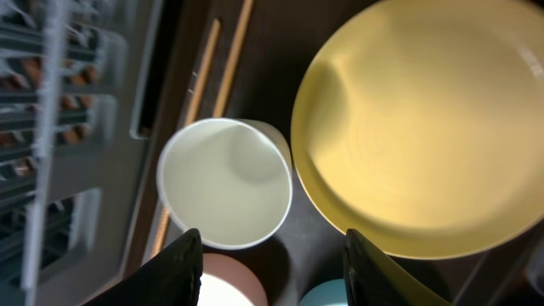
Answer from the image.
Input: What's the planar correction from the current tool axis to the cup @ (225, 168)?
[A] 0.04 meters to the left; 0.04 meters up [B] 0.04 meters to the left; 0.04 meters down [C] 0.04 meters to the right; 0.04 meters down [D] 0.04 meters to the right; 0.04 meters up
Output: [B] 0.04 meters to the left; 0.04 meters down
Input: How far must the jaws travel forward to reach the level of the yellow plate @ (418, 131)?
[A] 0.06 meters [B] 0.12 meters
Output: [B] 0.12 meters
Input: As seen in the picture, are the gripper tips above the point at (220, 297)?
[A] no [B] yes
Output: [B] yes
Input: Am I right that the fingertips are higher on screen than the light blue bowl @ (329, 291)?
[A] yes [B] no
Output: [A] yes
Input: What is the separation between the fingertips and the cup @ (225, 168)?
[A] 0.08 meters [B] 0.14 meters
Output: [B] 0.14 meters
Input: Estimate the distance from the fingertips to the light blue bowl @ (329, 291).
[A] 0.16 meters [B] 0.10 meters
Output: [A] 0.16 meters
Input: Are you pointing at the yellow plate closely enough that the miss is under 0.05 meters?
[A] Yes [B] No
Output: [B] No
